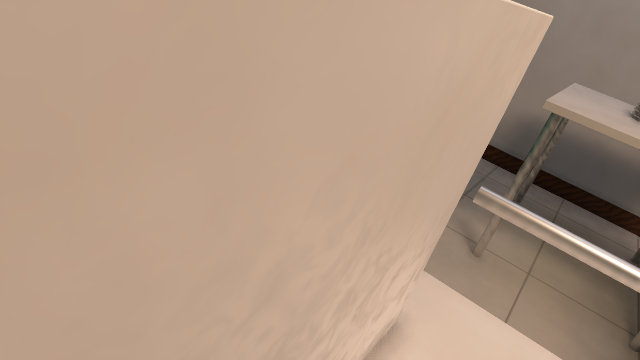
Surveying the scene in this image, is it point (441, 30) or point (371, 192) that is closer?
point (441, 30)

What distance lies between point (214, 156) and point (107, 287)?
4.3 centimetres

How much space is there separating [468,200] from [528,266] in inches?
19.38

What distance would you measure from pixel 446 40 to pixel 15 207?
20.3 cm

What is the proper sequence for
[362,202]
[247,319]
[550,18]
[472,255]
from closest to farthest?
[247,319]
[362,202]
[550,18]
[472,255]

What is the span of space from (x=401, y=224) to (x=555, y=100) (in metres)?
1.461

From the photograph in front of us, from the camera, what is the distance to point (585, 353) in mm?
1491

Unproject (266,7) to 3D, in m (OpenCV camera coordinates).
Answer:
(-0.013, -0.043, 0.113)

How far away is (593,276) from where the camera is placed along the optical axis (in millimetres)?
1977

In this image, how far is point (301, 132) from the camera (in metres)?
0.158

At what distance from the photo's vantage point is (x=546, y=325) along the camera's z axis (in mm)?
1562

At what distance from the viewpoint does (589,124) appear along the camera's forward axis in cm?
147.0

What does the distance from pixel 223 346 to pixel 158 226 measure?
0.310ft

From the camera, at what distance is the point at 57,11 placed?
7.4cm

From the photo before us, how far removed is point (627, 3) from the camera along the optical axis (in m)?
2.348

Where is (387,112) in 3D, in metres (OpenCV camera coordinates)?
(0.032, -0.032, 0.214)

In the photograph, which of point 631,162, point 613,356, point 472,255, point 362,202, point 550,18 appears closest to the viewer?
point 362,202

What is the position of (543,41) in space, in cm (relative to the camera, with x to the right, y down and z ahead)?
(127.6, -79.0, 259.9)

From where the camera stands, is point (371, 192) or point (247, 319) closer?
point (247, 319)

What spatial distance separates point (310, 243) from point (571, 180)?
2.884 meters

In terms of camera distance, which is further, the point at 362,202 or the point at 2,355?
the point at 362,202

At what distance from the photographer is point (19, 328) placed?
10.0 centimetres

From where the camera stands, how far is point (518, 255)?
1.940m
